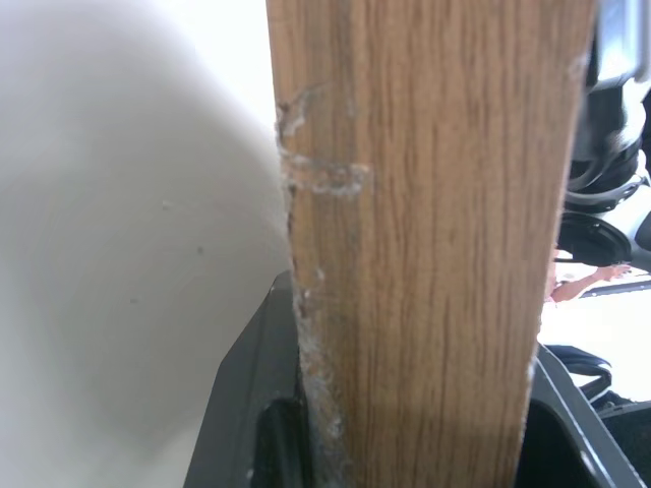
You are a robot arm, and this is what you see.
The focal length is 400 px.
the spot at (379, 319) distance from viewpoint	55 mm
the spot at (537, 397) depth value	63 mm
distance from camera to the spot at (224, 399)	62 mm
